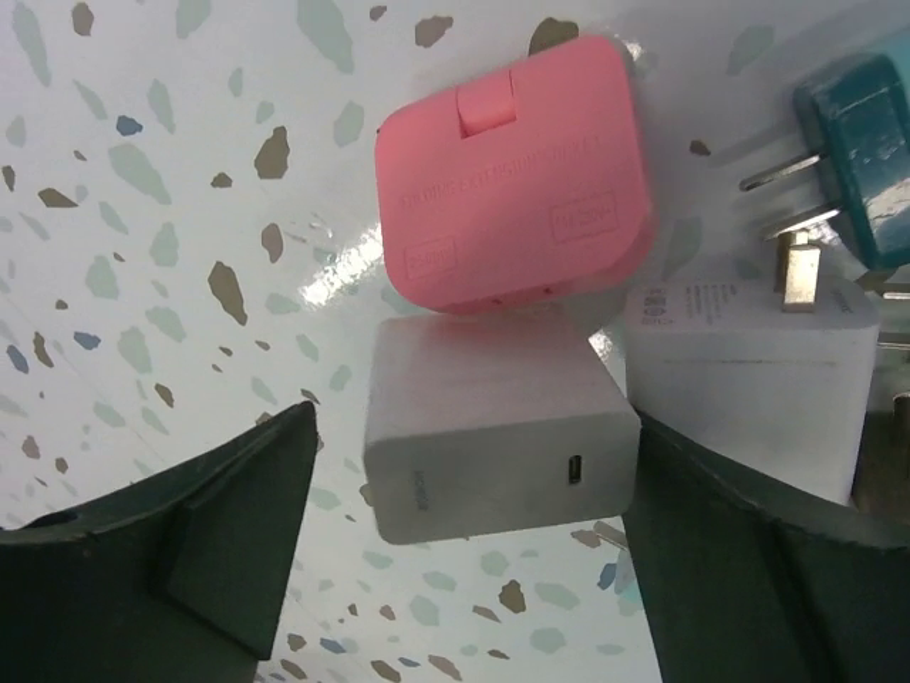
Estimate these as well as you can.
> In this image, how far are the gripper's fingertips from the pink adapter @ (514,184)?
about 6.1 cm
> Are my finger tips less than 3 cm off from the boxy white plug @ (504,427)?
no
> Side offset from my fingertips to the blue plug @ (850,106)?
7.3 cm right
